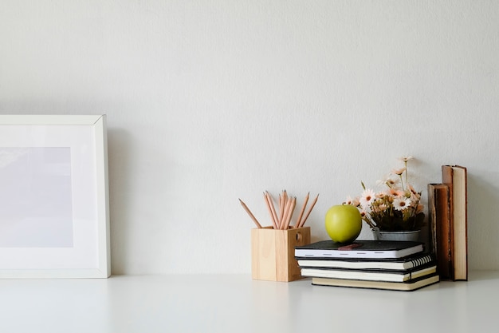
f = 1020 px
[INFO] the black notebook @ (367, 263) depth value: 172 cm
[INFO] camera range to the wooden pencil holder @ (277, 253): 184 cm
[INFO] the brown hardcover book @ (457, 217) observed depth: 179 cm
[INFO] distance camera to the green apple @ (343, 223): 179 cm
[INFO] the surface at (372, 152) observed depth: 190 cm
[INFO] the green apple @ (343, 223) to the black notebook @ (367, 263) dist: 10 cm
